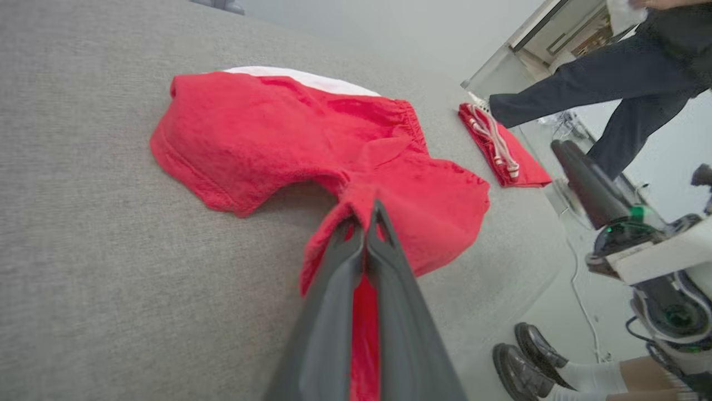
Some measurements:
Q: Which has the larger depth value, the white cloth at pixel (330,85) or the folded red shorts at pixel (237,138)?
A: white cloth
